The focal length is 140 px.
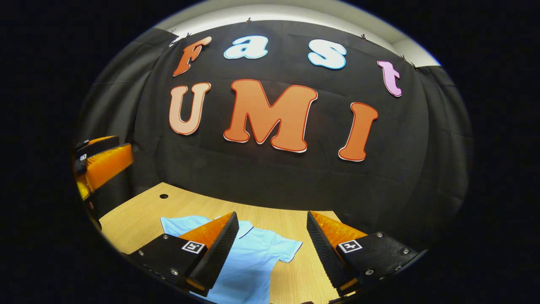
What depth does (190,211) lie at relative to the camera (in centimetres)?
48.2

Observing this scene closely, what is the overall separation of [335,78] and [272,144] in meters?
0.441

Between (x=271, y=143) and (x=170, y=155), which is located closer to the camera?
(x=271, y=143)

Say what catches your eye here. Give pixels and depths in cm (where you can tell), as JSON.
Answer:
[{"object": "black cloth wall", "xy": [270, 185], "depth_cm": 60.3}, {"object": "table", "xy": [139, 215]}, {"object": "shirt", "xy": [257, 257], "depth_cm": 30.6}]

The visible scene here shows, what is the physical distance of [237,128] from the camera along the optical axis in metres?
0.527

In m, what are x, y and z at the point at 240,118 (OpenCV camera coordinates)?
(-0.123, -0.170, 0.518)

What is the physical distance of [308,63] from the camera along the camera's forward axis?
0.447m

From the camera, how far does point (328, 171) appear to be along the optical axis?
55.7cm

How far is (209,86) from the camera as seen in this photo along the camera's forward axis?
1.630 ft

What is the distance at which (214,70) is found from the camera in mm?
480

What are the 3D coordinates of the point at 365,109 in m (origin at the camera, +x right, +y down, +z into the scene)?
(0.430, -0.242, 0.467)

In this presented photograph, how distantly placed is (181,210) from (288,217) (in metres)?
0.509

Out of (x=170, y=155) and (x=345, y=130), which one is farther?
(x=170, y=155)

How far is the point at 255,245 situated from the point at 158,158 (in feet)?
2.440

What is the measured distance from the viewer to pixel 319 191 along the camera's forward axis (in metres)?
0.597

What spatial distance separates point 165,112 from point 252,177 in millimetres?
631

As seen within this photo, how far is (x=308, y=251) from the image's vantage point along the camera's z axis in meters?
0.356

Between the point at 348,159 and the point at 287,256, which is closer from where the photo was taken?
the point at 287,256
